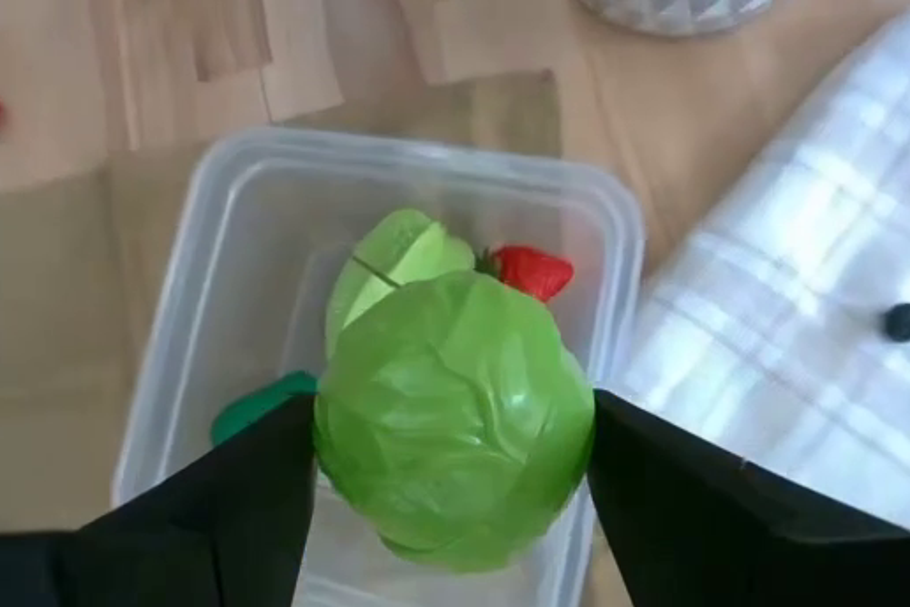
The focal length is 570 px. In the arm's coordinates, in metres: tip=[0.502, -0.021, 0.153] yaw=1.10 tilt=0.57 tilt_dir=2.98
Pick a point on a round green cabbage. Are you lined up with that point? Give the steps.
Round green cabbage: pixel (454, 420)
Where the gripper would land: (458, 416)
Gap right in the image ≈ 0.003 m
Gap up in the image ≈ -0.001 m
Image right, in the arm's axes = (cos(yaw), sin(yaw)) = (cos(1.10), sin(1.10)) = (0.454, 0.891)
Image up, in the arm's axes = (-sin(yaw), cos(yaw)) = (-0.891, 0.454)
Move = gap right × image right + gap up × image up = 0.003 × (0.454, 0.891) + (-0.001) × (-0.891, 0.454) = (0.002, 0.002) m
Target = tip + move = (0.502, -0.021) + (0.002, 0.002) = (0.504, -0.019) m
Length of the move = √(0.002² + 0.002²) = 0.003 m
Lined up (within 0.02 m)? 0.003 < 0.02, so yes
